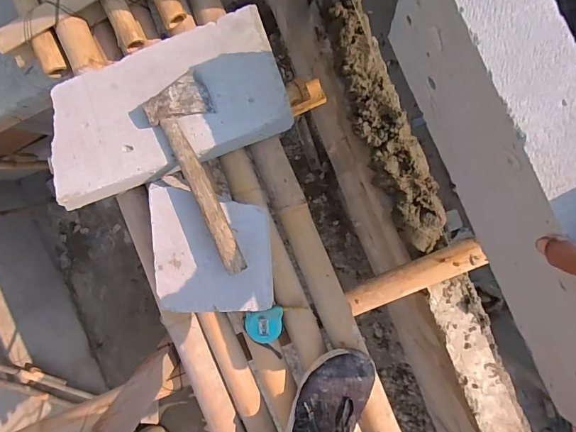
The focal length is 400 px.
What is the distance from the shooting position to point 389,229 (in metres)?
0.930

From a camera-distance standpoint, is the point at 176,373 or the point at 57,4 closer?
the point at 57,4

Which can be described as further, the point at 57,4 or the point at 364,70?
the point at 364,70

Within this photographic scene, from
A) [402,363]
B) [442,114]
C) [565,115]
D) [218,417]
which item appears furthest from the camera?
[402,363]

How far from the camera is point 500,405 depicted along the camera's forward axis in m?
0.873

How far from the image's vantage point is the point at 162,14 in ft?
2.261

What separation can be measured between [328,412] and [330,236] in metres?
0.786

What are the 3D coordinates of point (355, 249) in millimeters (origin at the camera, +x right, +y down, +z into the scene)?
(230, 118, 1446)

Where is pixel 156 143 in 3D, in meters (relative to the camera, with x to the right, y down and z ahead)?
(-0.220, -0.120, 0.644)

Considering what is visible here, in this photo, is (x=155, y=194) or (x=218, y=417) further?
(x=218, y=417)

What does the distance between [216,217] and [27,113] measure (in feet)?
4.482

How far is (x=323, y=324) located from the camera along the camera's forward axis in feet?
2.501

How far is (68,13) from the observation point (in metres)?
0.660

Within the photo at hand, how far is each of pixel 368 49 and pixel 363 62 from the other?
0.024m

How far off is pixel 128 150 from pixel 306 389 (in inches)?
20.63

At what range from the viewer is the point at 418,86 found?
21.91 inches

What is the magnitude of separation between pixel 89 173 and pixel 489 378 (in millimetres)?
876

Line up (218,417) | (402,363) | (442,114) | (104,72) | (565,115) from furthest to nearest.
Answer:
(402,363)
(218,417)
(104,72)
(442,114)
(565,115)

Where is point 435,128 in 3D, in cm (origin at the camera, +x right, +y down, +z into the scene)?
(19.2, -11.6, 56.6)

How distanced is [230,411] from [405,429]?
97.8cm

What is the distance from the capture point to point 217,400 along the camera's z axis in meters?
0.758

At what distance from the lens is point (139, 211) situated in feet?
2.435

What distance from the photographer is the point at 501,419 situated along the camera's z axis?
2.874ft
